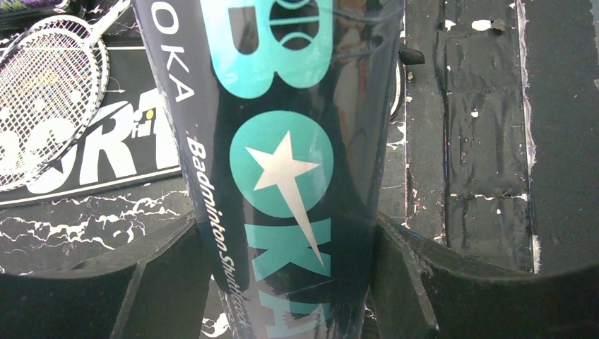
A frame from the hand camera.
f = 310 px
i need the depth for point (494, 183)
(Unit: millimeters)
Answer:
267 millimeters.
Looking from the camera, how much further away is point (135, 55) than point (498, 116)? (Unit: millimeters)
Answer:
115 millimeters.
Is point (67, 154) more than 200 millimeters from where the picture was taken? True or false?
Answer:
True.
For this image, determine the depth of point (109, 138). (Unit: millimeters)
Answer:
377 millimeters.
